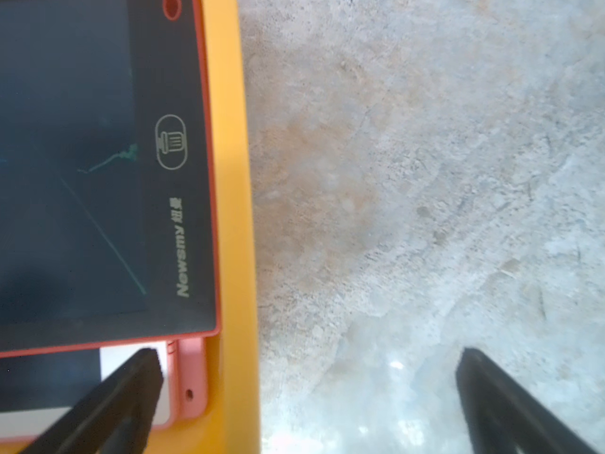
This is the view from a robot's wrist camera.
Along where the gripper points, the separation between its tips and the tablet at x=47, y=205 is 3.1cm.
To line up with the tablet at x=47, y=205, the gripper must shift left.
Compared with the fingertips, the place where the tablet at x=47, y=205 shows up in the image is higher.
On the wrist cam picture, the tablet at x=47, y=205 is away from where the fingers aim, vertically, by 3.3cm up.
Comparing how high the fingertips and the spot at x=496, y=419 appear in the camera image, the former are higher.
